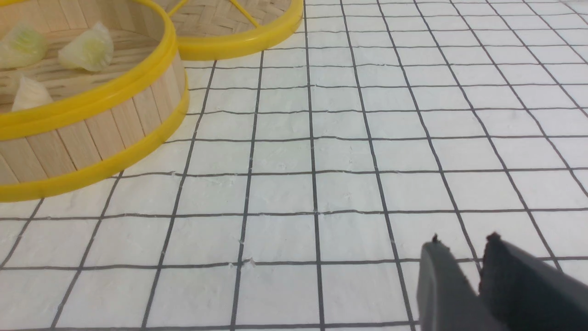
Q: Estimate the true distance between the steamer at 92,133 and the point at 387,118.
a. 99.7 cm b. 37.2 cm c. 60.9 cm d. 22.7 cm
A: d
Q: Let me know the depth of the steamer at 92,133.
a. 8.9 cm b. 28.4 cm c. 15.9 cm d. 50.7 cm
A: b
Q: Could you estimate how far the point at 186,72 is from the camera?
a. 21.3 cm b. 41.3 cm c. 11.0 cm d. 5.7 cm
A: b
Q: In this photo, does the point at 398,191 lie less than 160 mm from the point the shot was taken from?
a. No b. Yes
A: a
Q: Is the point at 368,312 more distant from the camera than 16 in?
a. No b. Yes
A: a
